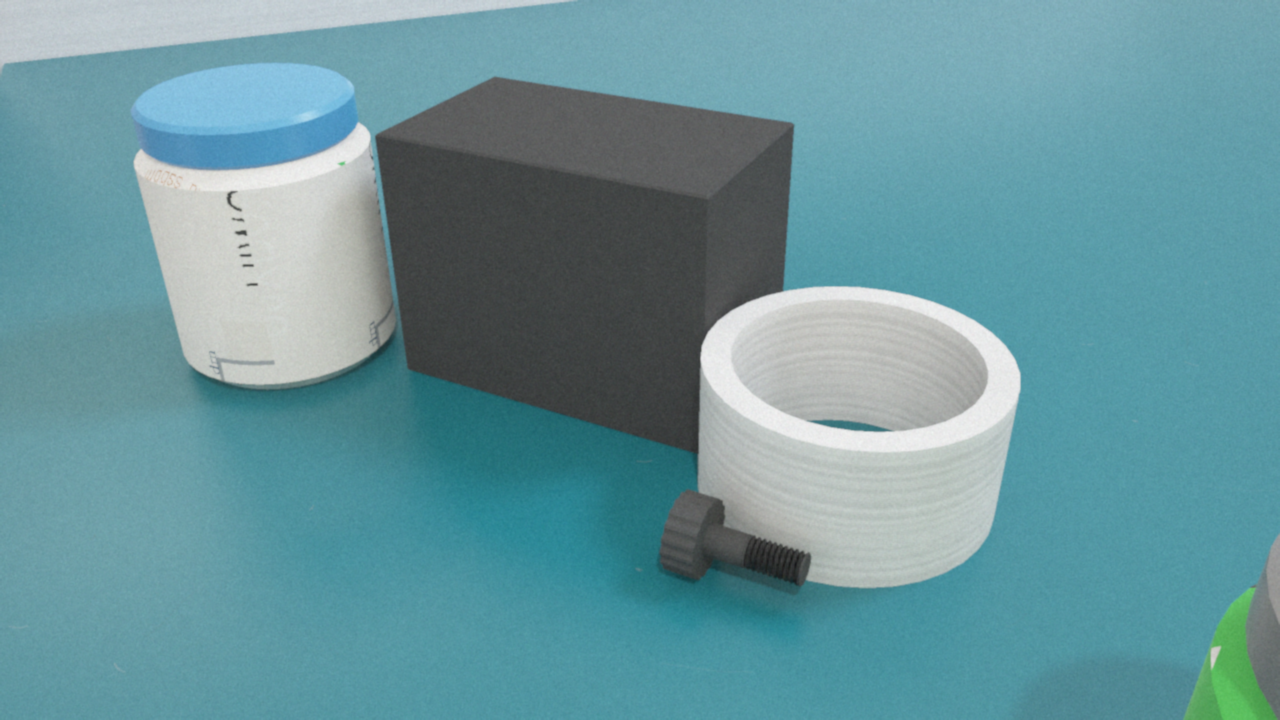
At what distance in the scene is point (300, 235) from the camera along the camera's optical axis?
375mm

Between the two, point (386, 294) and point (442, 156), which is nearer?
point (442, 156)

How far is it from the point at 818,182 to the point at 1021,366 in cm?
19.0

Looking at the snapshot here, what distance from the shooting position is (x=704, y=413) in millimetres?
329

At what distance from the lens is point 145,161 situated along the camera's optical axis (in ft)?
1.226

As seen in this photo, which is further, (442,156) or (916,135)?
(916,135)

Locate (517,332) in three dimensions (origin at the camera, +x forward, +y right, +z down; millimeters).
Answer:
(381, -43, -10)

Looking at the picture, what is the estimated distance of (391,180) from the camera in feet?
1.228

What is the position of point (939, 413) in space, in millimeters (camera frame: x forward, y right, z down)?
(361, 99, 18)

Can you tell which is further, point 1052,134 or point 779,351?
point 1052,134

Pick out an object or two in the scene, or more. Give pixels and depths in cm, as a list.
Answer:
- bolt [710, 541]: 30.9 cm

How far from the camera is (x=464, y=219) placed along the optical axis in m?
0.367

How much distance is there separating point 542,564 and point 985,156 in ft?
1.289

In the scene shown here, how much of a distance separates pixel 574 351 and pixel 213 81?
0.541 ft

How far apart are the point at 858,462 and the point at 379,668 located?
138 mm

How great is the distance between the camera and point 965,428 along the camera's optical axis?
29.8 centimetres

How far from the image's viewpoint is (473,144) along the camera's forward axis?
14.10 inches

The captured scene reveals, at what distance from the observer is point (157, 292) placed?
47.3cm
